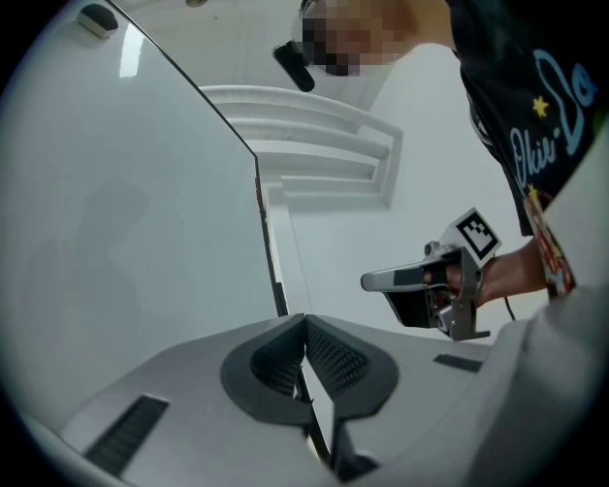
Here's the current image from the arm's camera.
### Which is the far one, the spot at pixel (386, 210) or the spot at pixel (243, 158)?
The spot at pixel (386, 210).

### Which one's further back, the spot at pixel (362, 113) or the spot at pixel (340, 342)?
The spot at pixel (362, 113).

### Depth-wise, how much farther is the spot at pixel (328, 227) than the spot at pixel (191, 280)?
78.1 centimeters.

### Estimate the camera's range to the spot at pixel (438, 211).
76.1 centimeters.

